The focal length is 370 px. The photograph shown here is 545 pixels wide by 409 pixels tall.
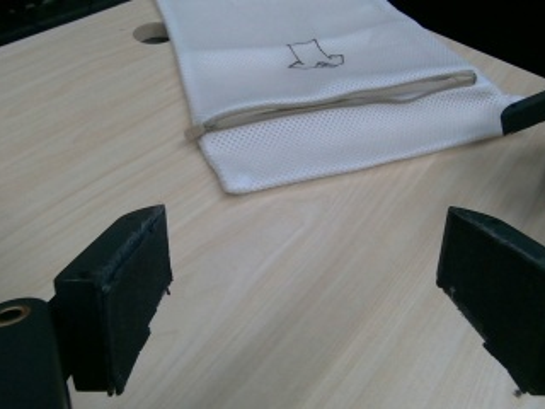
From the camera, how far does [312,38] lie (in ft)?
1.367

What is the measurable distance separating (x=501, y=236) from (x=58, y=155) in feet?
1.022

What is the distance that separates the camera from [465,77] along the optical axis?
0.353m

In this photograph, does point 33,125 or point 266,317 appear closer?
point 266,317

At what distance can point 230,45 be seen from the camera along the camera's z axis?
1.304ft

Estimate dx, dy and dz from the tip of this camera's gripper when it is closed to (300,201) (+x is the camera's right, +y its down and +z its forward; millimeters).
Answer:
(12, -9, 168)

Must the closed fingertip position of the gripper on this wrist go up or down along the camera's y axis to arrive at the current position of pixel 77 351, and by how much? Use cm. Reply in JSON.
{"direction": "down", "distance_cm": 1.9}

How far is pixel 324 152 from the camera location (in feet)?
1.003

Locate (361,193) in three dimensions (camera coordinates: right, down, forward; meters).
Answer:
(0.070, -0.009, 0.290)

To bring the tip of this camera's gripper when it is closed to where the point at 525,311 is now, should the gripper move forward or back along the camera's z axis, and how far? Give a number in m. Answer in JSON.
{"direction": "back", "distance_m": 0.044}

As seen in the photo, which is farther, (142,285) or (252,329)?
(252,329)

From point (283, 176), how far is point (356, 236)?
71mm

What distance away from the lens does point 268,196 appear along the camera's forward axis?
28.2 centimetres

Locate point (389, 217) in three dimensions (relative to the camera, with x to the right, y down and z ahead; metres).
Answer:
(0.087, 0.010, 0.277)

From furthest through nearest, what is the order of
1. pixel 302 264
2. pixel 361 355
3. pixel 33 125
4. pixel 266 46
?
pixel 266 46 → pixel 33 125 → pixel 302 264 → pixel 361 355

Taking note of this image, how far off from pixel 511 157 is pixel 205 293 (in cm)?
28.7

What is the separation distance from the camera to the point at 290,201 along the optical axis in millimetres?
280

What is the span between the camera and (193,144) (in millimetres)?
310

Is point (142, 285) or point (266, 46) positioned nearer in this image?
point (142, 285)

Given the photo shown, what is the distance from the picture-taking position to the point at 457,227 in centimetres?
8.9

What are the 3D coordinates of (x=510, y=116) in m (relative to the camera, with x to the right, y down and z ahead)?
(0.183, -0.068, 0.282)

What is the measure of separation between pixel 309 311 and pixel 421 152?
17.6 centimetres

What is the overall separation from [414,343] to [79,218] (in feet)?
0.776

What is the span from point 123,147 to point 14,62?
0.583 ft

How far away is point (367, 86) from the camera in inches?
13.03

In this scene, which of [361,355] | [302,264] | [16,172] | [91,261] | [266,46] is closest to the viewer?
[91,261]

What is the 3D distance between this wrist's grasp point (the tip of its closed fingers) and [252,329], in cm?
12.8
